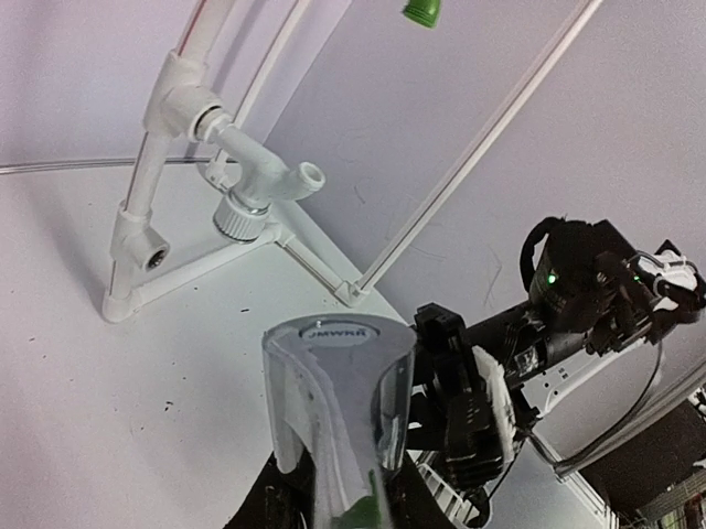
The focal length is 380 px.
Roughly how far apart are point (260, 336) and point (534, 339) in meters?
0.381

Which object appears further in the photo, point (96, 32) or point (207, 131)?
point (96, 32)

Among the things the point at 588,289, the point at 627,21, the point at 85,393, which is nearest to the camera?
the point at 588,289

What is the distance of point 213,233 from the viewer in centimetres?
61.8

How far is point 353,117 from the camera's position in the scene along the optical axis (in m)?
0.786

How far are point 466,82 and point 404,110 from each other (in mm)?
141

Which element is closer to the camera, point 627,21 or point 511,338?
point 511,338

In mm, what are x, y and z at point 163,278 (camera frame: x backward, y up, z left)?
(-462, -27, 239)

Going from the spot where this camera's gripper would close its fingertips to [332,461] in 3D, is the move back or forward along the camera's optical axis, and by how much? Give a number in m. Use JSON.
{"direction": "back", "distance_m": 0.041}

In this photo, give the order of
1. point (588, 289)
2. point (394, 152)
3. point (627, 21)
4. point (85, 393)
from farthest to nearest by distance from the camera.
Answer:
point (394, 152)
point (627, 21)
point (85, 393)
point (588, 289)

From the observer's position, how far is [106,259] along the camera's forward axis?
0.446m

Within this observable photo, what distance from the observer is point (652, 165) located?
474mm

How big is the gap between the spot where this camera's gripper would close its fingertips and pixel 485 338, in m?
0.183

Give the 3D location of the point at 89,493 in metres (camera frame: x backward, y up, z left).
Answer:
(-0.246, -0.219, 0.236)

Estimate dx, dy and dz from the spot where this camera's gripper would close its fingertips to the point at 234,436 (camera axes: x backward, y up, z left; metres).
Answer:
(-0.290, -0.153, 0.125)

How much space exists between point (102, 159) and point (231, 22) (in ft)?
1.145

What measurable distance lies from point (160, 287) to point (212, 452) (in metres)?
0.222

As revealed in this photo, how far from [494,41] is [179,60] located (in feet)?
1.981

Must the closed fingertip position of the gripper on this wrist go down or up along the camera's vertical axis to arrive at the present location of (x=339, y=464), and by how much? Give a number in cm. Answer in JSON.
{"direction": "up", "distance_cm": 2.0}

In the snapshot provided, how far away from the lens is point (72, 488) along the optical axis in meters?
0.238

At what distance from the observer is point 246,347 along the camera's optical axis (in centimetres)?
48.9

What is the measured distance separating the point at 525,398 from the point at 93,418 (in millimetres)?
548

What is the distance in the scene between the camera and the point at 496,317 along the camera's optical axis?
260 millimetres

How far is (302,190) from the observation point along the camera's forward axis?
0.233m

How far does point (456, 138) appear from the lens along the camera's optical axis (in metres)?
0.668

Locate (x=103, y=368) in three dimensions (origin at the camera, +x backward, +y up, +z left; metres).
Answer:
(-0.346, -0.123, 0.266)

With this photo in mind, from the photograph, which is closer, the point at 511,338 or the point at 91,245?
the point at 511,338
